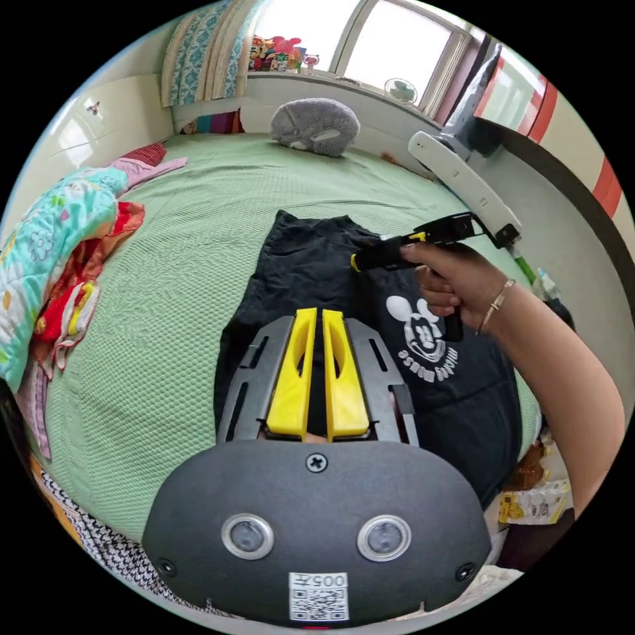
Work out whether pixel (356, 167) or pixel (248, 330) is the more distant one.
=> pixel (356, 167)
Which sits closer to the camera, pixel (387, 258) or pixel (389, 178), in this frame?
=> pixel (387, 258)
Guess how far pixel (323, 254) is from the lens. Use centimetres. No need to be exact. Just the number.
=> 28
If you stretched a string from pixel (342, 268) straight to pixel (323, 254), how long would it be in centimetres? No need to be exact. Just the number.
=> 4
Which one is less deep in the scene, pixel (342, 268) or pixel (176, 435)?
=> pixel (176, 435)
Estimate the distance that separates pixel (248, 330) and pixel (176, 435). Use centimetres. No need to be exact. Just the number.
=> 14
How far off is pixel (356, 167) from pixel (389, 178) in centimetres? No need to be exact. Just the number.
=> 16
